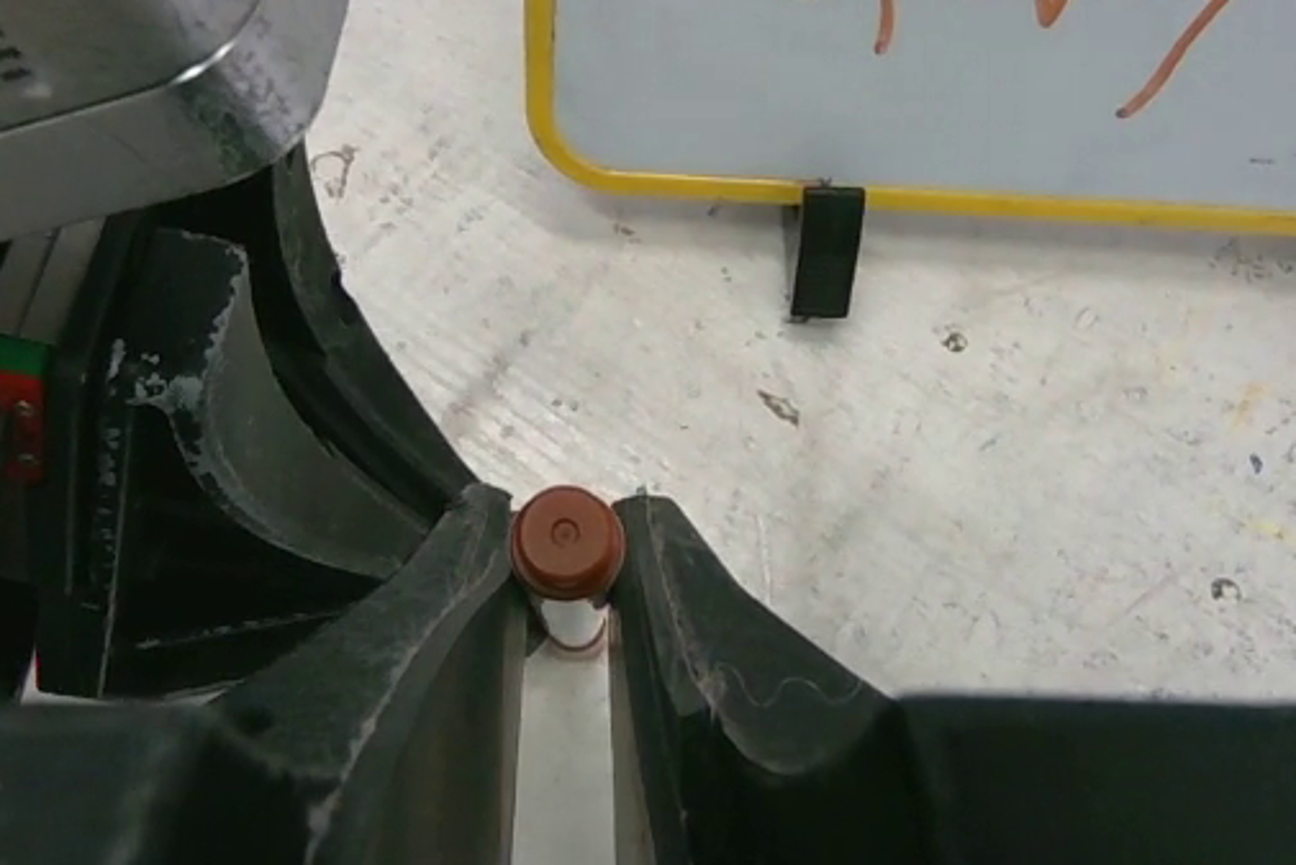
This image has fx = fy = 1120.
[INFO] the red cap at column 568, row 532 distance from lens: 11 cm
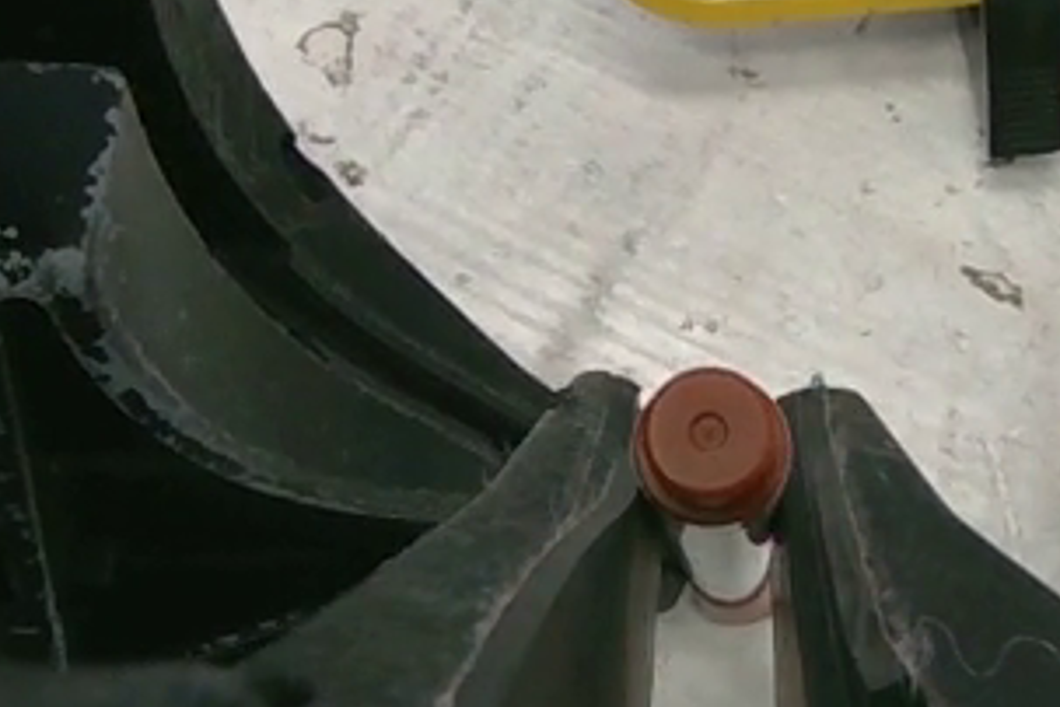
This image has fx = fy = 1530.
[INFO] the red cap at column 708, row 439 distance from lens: 11 cm
